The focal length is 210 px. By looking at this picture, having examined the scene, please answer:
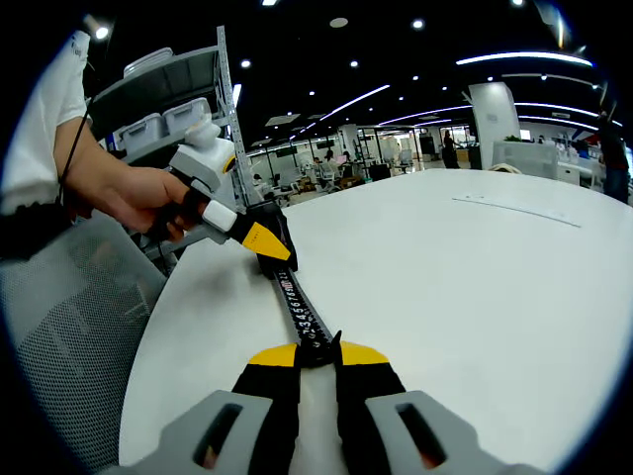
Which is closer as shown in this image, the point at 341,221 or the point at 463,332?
the point at 463,332

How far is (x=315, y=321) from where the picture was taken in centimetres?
13.8

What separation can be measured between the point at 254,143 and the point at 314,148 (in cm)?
166.0

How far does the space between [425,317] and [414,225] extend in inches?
7.56

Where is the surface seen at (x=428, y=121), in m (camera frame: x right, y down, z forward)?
(3.188, -3.605, 4.708)

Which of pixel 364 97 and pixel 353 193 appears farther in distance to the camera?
pixel 364 97

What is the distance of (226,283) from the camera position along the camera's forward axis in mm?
256

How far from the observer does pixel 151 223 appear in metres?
0.192

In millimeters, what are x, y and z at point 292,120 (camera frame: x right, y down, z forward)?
(-741, -3408, 4966)

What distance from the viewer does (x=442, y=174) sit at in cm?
71.8

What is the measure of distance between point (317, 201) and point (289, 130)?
5.523m

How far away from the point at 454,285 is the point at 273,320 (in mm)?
159

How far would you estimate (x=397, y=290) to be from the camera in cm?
16.8

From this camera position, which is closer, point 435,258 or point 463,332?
point 463,332

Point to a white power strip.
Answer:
(519, 210)

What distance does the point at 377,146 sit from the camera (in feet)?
16.593

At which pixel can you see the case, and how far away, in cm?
[290,259], 23.6 cm

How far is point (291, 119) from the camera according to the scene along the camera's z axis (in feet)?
16.044

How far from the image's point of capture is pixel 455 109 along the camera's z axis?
4044 mm
